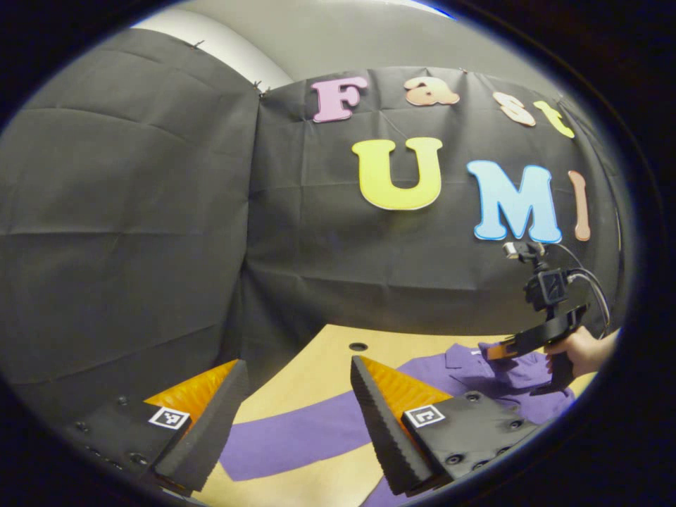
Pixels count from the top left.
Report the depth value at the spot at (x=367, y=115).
91.6 cm

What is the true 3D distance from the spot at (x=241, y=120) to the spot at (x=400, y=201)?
102.2 cm

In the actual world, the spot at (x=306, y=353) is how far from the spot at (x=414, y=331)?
43.2 cm

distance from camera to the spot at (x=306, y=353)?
58.0 cm

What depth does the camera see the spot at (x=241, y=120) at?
100.3 cm

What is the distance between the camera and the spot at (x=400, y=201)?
83.9 cm

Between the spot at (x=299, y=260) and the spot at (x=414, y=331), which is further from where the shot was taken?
the spot at (x=299, y=260)

